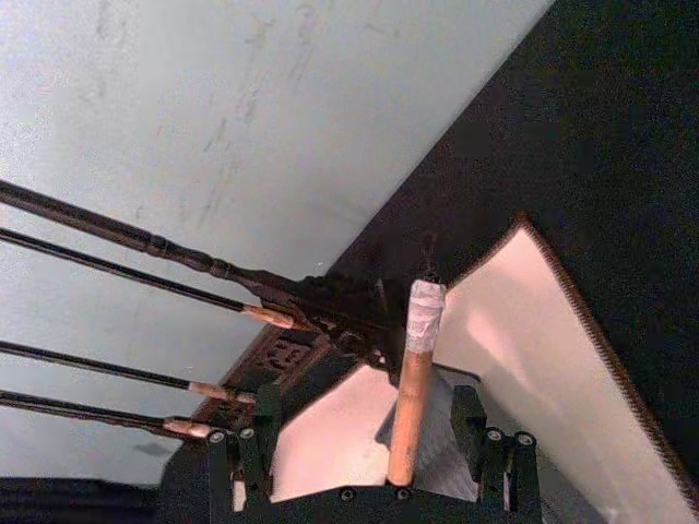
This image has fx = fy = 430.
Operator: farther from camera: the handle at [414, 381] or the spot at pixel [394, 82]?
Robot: the spot at pixel [394, 82]
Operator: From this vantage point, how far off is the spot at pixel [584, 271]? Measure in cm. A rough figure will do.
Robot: 24 cm
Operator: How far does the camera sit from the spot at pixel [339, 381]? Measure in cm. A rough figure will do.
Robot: 42 cm
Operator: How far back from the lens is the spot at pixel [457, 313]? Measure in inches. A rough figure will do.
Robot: 12 in
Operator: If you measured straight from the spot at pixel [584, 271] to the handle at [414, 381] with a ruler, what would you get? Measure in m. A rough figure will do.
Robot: 0.12 m
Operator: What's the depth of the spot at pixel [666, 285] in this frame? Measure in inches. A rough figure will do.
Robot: 8 in
